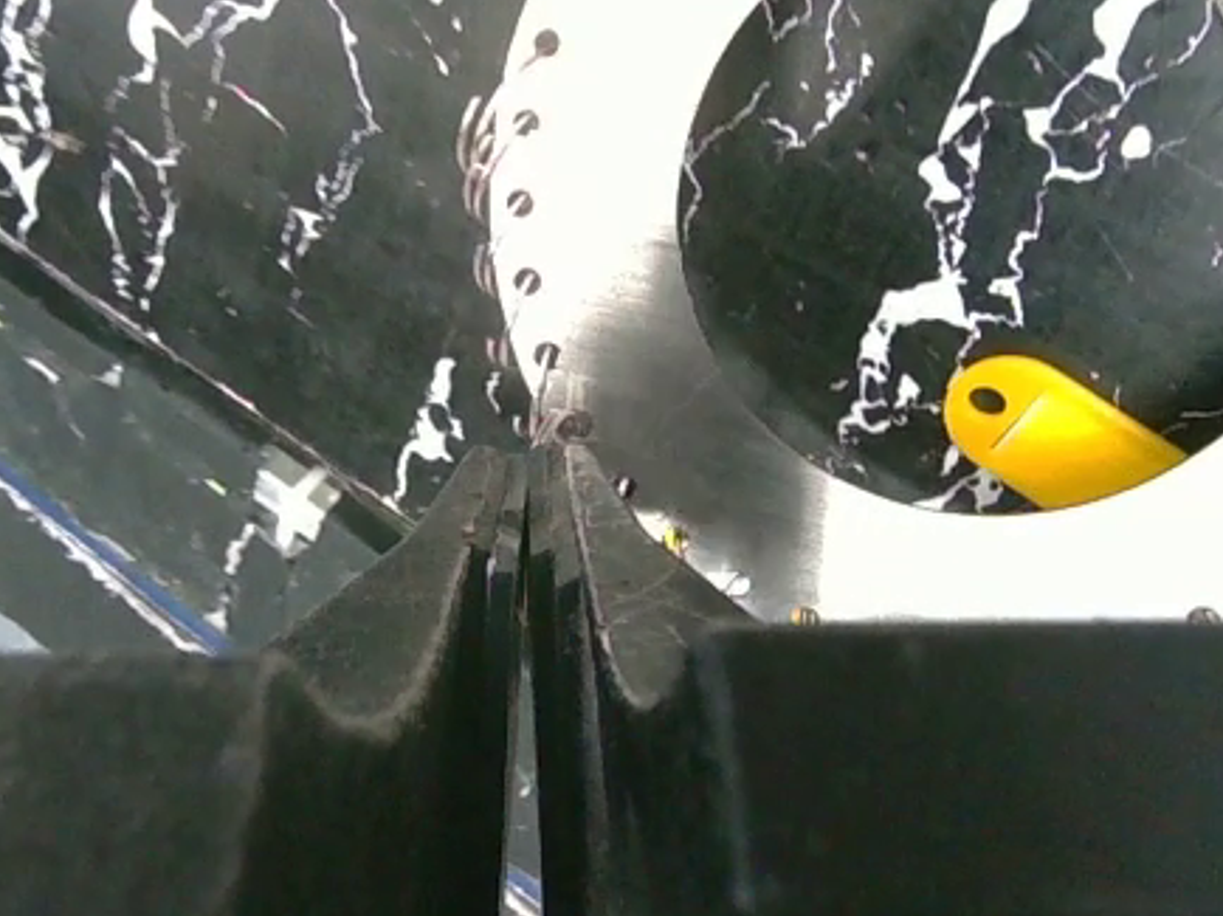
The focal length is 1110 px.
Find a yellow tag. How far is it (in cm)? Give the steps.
Position in the image: (1024, 421)
Endpoints: (1021, 491), (1087, 390)
Size in pixels = √((1087 - 1021)² + (491 - 390)²) = 121 px
Physical size ≈ 2.0 cm
Distance = focal length × physical size / size in pixels = 1110 × 2.0 / 121 = 18.3 cm
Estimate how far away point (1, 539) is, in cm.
33.6
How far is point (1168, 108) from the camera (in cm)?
15.8
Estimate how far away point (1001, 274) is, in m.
0.18
